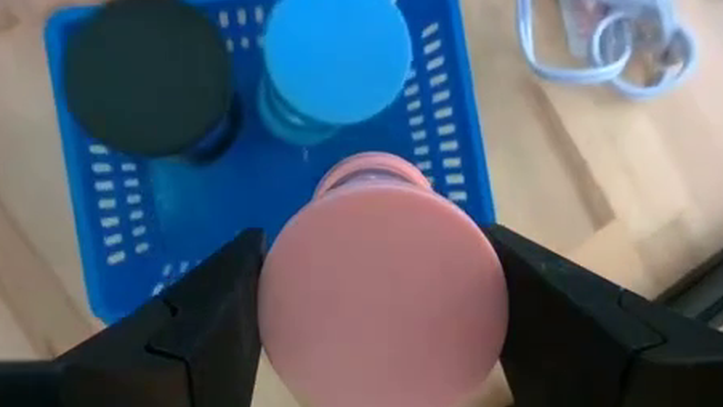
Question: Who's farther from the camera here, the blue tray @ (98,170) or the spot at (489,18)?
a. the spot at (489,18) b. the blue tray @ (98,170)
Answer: a

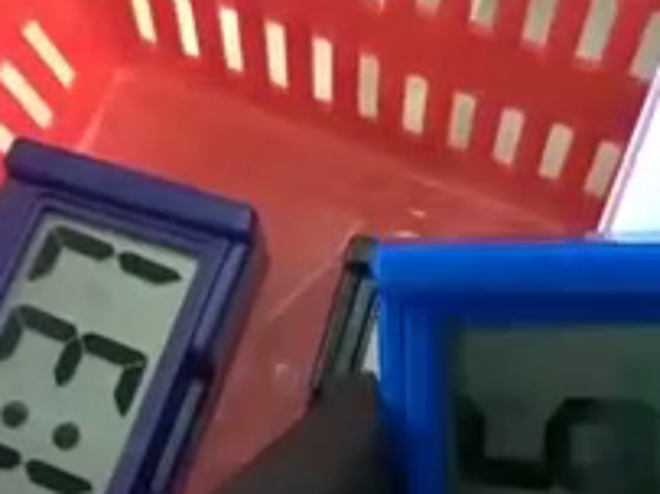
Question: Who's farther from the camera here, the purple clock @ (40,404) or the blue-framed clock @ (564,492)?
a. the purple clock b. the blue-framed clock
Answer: a

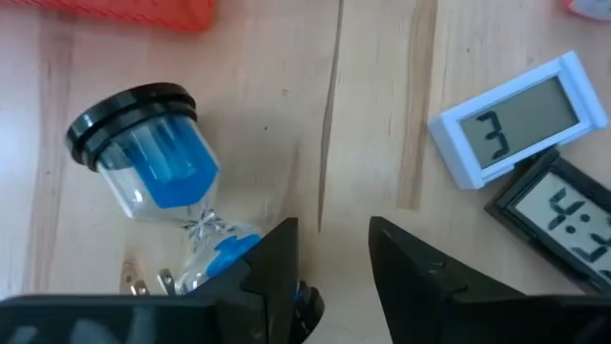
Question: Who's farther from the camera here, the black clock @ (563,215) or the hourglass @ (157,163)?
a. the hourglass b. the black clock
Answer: b

